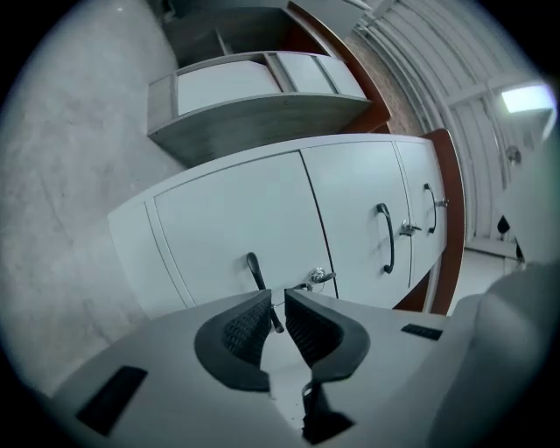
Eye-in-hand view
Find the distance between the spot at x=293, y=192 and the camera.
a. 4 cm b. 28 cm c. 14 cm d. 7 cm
c. 14 cm
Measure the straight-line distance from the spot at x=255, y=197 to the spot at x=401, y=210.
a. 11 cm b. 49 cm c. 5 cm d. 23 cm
d. 23 cm
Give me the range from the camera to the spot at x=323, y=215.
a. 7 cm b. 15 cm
b. 15 cm
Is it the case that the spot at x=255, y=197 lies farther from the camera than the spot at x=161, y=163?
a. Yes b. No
b. No
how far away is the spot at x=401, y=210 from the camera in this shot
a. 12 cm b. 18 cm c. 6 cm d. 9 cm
b. 18 cm
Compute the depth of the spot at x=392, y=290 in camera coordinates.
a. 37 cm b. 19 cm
b. 19 cm
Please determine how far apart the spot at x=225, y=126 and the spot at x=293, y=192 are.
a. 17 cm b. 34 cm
b. 34 cm
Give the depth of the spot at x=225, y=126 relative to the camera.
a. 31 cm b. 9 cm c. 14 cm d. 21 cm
a. 31 cm
